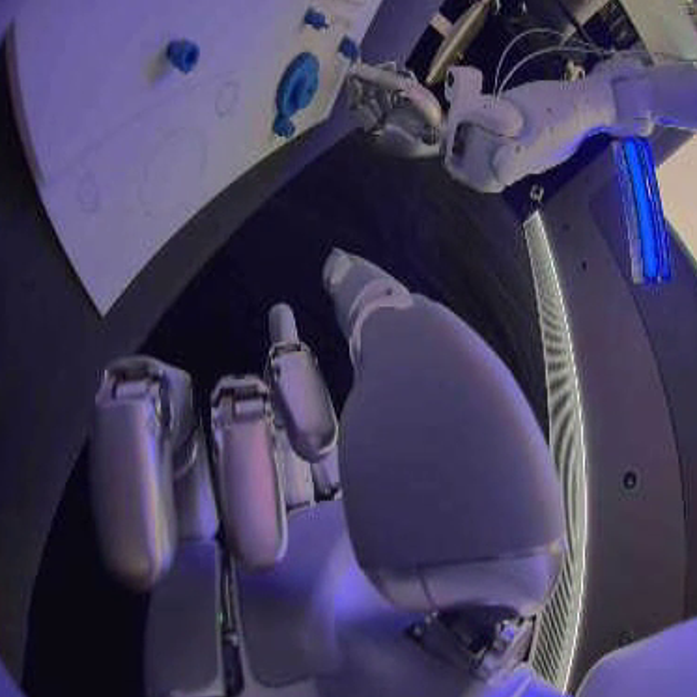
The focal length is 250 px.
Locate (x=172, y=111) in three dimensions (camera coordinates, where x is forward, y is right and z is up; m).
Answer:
(0.113, -0.114, 0.123)

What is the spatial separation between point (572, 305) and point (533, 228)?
1.182 meters

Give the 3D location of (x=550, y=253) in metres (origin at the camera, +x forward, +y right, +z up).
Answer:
(1.955, 1.980, 0.760)

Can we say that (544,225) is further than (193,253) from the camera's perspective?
Yes

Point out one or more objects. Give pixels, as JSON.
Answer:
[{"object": "board", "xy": [124, 71]}]

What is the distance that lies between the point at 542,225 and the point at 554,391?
5.795 feet

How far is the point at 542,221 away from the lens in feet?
7.351

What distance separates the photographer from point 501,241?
71.51 inches

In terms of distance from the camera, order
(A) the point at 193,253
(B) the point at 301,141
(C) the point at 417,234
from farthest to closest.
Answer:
(C) the point at 417,234 > (B) the point at 301,141 > (A) the point at 193,253

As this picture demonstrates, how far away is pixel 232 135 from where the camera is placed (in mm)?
191

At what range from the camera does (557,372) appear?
1399mm

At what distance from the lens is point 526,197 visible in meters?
2.358

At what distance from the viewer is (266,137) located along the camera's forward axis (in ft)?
0.805

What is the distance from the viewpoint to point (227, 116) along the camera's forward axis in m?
0.167

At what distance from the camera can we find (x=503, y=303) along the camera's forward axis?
1466 millimetres

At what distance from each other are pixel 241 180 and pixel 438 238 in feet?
3.986

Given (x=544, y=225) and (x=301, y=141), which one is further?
(x=544, y=225)

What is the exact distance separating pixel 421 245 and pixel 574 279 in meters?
1.584
